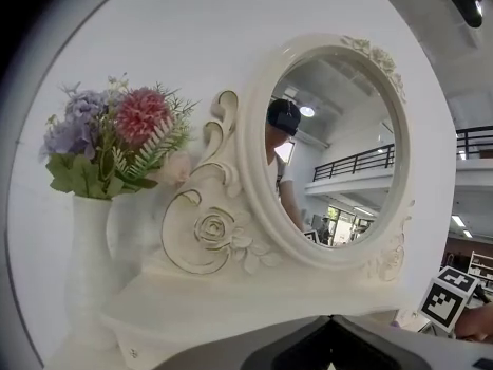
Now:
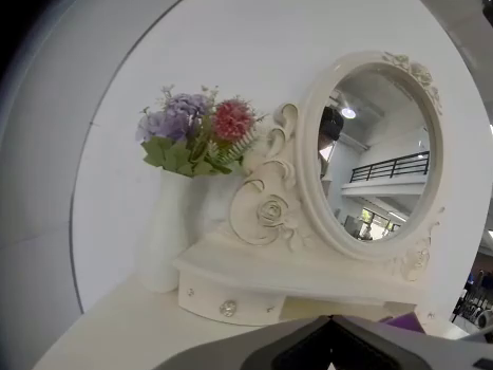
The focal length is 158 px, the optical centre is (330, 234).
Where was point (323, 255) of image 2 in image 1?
[287, 272]
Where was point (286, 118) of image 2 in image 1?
[225, 109]
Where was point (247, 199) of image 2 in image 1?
[181, 217]
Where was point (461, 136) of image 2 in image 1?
[425, 126]
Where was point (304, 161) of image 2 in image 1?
[249, 160]
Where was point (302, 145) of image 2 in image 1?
[245, 140]
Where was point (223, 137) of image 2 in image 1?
[129, 140]
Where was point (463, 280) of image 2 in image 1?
[437, 269]
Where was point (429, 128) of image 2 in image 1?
[392, 118]
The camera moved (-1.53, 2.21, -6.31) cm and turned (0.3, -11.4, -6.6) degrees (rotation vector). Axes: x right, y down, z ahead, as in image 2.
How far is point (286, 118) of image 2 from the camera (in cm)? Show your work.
Match in image 1: (225, 109)
Lens distortion: too large to triangulate
Estimated depth ~ 28.6 cm
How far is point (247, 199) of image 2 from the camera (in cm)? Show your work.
Match in image 1: (181, 217)
Lens distortion: too large to triangulate
Estimated depth ~ 29.8 cm
